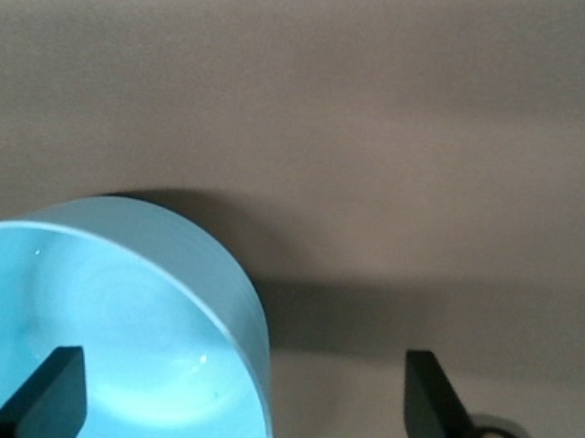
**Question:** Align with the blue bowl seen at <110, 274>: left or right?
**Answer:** Left.

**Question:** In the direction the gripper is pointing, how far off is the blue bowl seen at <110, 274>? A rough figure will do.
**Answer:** 3 cm.

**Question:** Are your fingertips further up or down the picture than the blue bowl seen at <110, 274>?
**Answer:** Down.

